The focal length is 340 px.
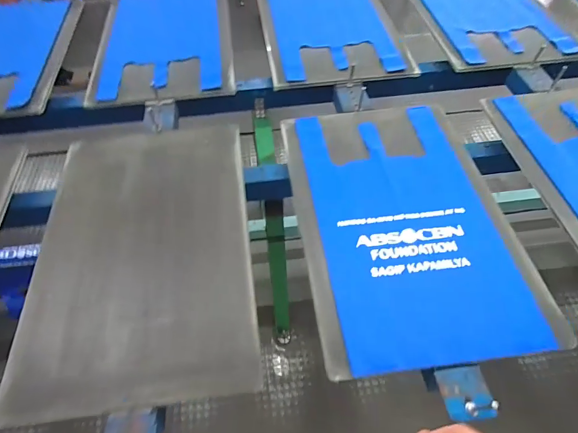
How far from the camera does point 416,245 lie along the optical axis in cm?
65.3

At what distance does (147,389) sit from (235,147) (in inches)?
21.01

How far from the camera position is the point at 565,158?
79.7 cm

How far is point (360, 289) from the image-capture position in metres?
0.606

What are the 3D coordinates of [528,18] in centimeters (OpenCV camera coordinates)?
(72.9, -60.0, 110.2)

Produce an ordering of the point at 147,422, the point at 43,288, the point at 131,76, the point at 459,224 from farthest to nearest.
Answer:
the point at 131,76 → the point at 459,224 → the point at 43,288 → the point at 147,422

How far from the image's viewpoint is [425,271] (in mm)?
623

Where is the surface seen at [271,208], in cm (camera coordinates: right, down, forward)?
(-4.9, -2.0, 93.4)

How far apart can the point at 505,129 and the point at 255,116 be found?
0.668 m

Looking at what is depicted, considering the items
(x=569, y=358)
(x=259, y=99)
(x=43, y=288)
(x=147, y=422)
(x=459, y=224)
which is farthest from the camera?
(x=569, y=358)

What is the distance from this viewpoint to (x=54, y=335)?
1.828ft

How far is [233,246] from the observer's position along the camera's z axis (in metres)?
0.643

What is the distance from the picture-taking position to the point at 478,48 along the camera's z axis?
1.052 metres

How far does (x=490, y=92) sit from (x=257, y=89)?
0.681m

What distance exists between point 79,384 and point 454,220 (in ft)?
2.347

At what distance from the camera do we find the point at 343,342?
54.5cm

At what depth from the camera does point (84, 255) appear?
616mm

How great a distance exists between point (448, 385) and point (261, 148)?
0.749 m

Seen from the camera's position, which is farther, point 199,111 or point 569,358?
point 569,358

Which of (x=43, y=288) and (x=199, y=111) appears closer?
(x=43, y=288)

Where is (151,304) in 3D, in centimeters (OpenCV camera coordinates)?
(-23.7, 15.2, 57.3)

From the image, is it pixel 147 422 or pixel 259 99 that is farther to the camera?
pixel 259 99

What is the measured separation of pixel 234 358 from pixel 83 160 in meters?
0.529
